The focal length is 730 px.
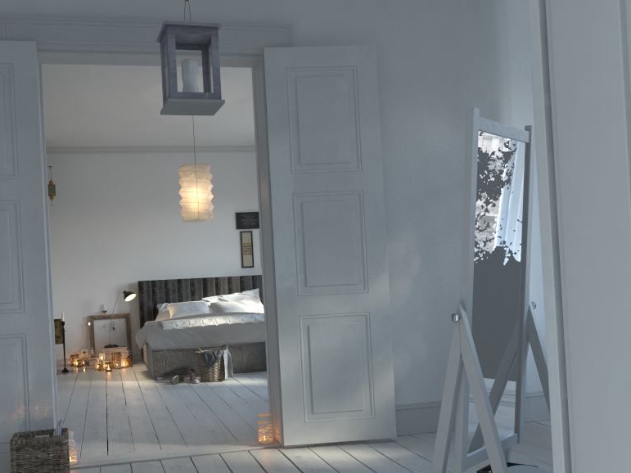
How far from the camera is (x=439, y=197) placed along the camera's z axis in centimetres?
462

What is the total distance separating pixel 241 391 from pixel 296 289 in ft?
8.16

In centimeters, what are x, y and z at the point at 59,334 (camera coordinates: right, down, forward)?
(-316, 120, 876)

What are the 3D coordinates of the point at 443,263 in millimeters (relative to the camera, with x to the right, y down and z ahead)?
(804, 169, 4599)

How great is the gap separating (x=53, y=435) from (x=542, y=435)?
2731 mm

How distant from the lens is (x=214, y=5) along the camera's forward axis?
14.1ft

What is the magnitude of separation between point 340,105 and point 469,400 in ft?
7.89

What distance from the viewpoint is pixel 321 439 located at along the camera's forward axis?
4.19 meters

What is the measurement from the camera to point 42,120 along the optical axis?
167 inches

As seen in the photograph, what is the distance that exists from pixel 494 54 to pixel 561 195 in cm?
342

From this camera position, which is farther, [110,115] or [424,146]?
[110,115]

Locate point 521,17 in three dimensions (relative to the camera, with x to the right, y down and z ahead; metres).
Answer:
(1.34, -1.42, 4.87)

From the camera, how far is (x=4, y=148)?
383cm

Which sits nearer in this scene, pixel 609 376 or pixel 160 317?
pixel 609 376

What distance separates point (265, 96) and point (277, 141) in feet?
0.99

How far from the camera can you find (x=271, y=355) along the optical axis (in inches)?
174

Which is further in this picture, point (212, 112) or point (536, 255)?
point (536, 255)

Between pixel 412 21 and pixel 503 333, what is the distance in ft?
8.89

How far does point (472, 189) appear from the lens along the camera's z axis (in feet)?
7.48

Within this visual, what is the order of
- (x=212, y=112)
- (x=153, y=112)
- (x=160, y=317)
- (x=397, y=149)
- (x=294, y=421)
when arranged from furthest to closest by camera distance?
(x=160, y=317) > (x=153, y=112) > (x=397, y=149) > (x=294, y=421) > (x=212, y=112)

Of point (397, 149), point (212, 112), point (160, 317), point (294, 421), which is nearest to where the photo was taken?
point (212, 112)

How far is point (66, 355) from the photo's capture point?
9161mm

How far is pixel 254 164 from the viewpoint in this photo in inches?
395
